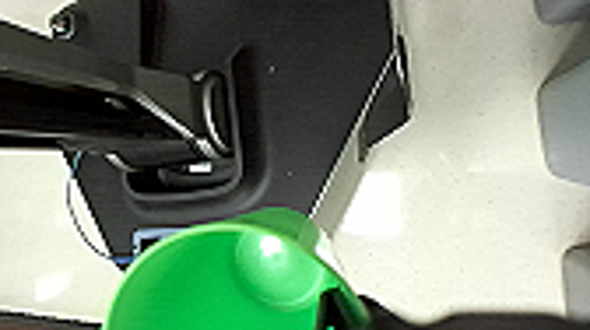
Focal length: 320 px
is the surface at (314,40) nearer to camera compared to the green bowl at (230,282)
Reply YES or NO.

NO

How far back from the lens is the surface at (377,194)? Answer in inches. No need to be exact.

28

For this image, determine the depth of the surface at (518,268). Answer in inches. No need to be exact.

25

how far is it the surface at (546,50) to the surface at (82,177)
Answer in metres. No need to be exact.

0.91

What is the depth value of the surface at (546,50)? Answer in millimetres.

624

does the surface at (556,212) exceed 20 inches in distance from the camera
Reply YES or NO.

YES

